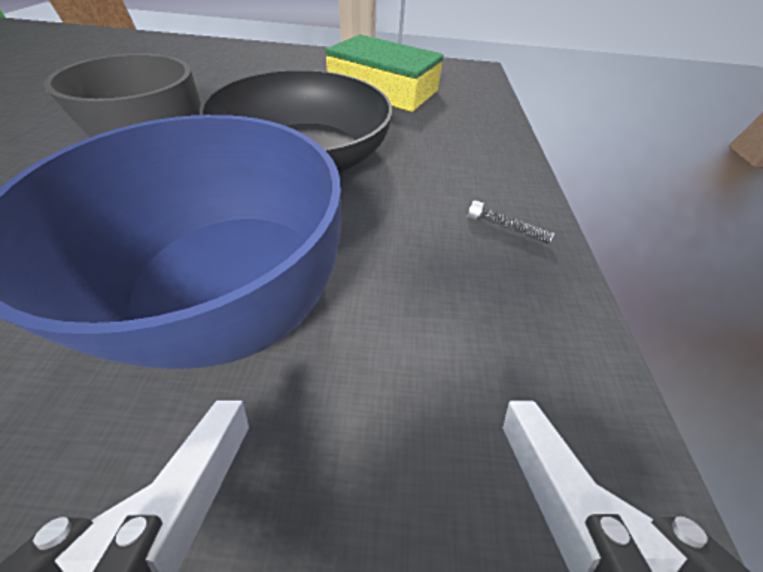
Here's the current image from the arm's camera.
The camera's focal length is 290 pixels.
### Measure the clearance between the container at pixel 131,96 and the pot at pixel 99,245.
8.3 cm

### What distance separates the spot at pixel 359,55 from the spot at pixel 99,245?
28.4 cm

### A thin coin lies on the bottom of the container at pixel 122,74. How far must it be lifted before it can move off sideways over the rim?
4.1 cm

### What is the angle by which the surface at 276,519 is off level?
0 degrees

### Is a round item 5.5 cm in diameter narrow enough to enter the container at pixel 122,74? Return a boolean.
True

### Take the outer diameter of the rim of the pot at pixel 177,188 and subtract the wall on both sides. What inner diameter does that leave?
11.7 cm

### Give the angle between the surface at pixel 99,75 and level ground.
85 degrees

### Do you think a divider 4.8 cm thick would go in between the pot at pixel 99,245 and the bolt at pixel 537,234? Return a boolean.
True

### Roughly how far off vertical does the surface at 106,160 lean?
3 degrees

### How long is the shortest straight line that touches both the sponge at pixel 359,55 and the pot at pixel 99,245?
19.2 cm

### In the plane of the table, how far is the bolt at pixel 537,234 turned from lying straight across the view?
29 degrees

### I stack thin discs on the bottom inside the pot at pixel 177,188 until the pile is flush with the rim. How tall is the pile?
5.5 cm

